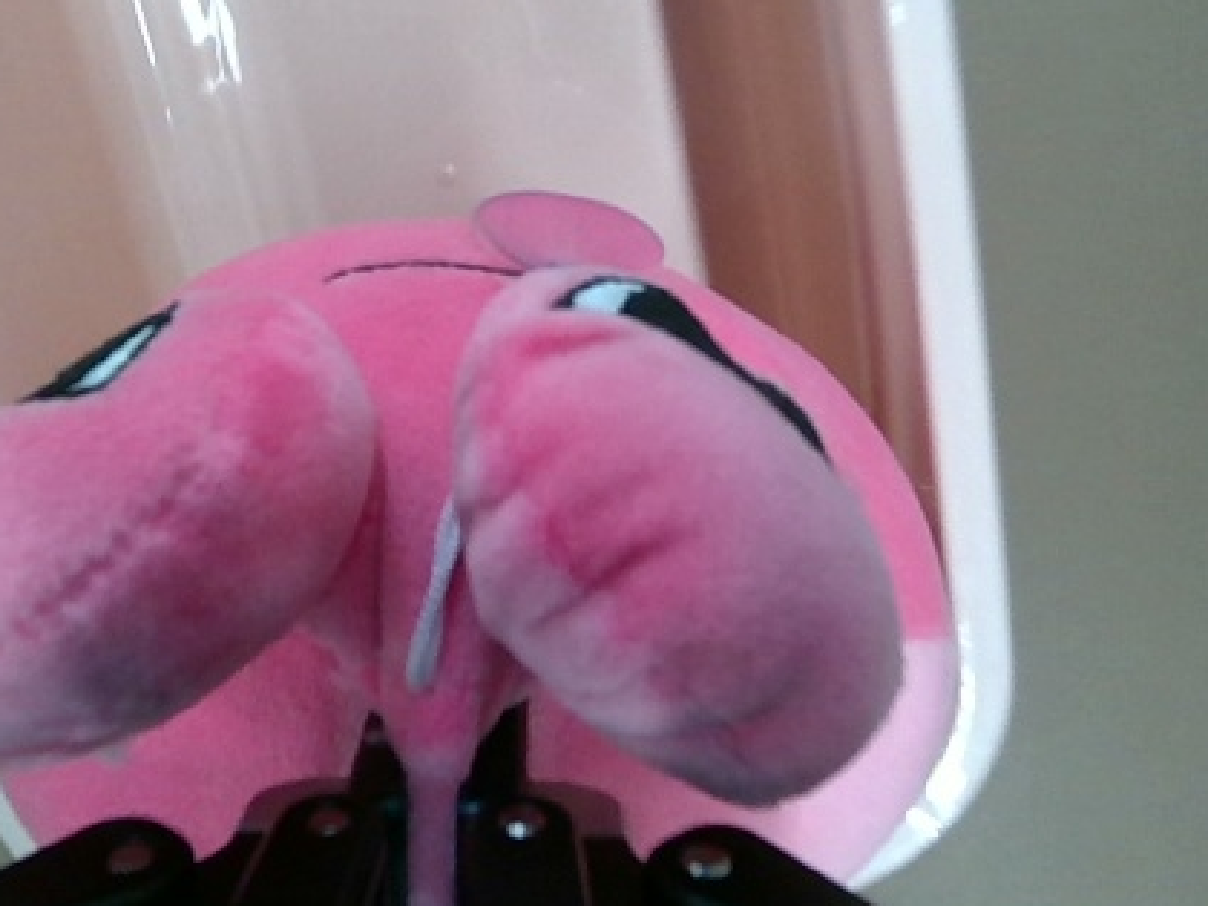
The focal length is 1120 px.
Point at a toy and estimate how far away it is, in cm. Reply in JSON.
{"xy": [427, 476], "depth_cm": 14.2}
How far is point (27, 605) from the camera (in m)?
0.105
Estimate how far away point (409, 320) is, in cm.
16.1
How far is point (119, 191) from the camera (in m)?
0.333
